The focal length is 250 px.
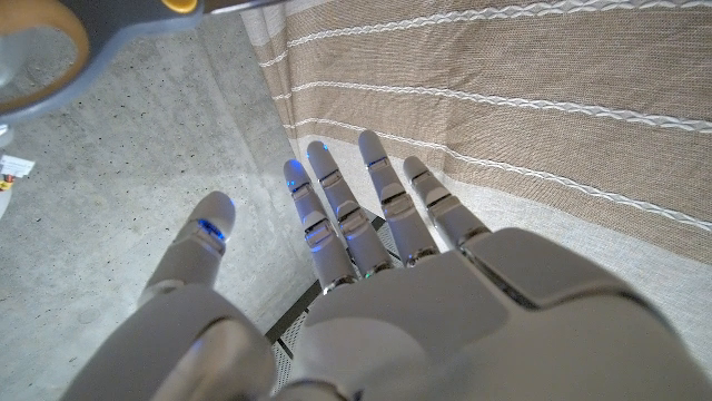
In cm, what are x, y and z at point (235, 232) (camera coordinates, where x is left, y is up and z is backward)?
(47.5, -9.9, -101.9)

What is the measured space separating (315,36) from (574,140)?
56.6 cm

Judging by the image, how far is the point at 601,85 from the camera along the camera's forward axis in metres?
0.309

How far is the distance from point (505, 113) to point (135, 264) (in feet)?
3.540

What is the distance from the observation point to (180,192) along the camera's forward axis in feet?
2.683

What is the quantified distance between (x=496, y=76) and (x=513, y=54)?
0.034 m

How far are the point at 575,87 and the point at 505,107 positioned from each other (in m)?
0.084

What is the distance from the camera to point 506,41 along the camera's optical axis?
35.0 cm

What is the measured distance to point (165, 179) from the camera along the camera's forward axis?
30.53 inches

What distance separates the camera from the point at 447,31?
406mm

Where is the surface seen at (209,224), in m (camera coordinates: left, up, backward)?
(0.064, -0.008, -0.112)

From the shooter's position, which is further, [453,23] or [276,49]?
[276,49]

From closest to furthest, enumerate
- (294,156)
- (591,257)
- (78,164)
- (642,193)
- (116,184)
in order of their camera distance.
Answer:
1. (642,193)
2. (591,257)
3. (78,164)
4. (116,184)
5. (294,156)

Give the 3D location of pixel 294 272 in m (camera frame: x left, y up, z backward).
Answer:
(0.319, -0.342, -1.393)

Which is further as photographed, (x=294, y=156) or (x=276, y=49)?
(x=294, y=156)

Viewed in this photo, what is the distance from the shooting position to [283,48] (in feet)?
2.372

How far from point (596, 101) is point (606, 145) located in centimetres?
5.8

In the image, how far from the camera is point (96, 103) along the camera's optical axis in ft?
1.995

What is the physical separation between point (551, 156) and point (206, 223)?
47.6 cm

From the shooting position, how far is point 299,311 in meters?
1.477

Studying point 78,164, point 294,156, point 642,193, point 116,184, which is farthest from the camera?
point 294,156

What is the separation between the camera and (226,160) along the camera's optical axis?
88.5 centimetres

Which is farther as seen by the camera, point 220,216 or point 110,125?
point 110,125
